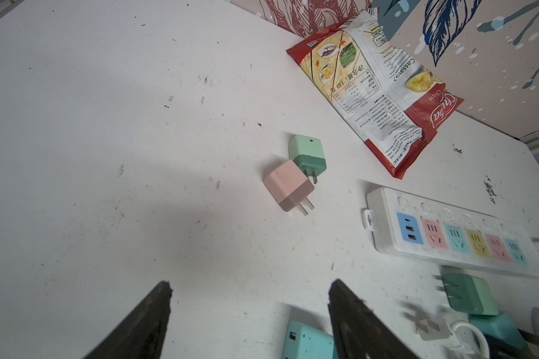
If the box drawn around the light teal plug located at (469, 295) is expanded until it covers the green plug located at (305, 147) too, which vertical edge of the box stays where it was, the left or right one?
Right.
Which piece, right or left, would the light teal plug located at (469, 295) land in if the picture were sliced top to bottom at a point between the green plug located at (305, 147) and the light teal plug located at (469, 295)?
Right.
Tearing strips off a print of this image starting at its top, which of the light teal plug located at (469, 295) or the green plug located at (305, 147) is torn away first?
The green plug.
